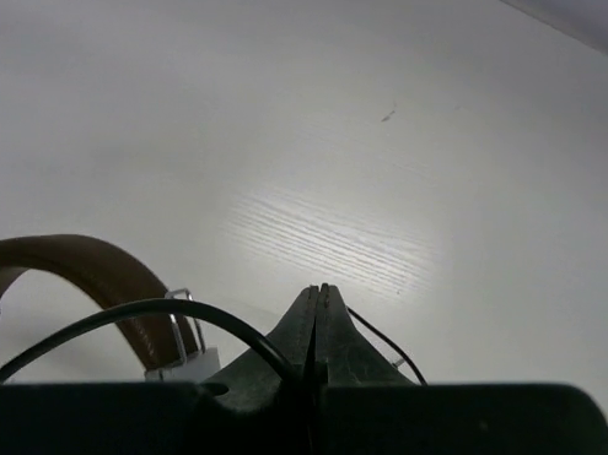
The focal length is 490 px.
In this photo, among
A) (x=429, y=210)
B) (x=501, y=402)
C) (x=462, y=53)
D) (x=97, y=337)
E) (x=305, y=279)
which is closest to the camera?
(x=501, y=402)

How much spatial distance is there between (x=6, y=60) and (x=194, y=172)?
6.77 inches

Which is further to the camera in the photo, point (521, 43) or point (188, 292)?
point (521, 43)

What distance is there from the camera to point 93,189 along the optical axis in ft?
1.32

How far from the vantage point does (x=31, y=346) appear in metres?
0.37

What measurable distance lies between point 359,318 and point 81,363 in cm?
22.5

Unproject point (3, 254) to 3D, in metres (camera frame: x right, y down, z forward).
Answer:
(-0.123, 0.011, 0.206)

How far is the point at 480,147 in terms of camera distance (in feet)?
1.60

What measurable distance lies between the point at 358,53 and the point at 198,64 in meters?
0.15

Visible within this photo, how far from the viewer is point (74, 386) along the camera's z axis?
0.04 metres

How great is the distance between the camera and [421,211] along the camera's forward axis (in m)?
0.46

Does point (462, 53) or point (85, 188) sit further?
point (462, 53)

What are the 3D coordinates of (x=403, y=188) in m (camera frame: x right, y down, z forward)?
(0.096, -0.038, 0.462)

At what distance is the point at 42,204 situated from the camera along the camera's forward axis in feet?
1.29

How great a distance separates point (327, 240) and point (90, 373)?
217mm

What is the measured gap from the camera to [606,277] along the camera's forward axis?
0.49 metres

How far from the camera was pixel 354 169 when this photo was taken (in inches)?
17.90

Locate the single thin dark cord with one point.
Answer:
(128, 310)
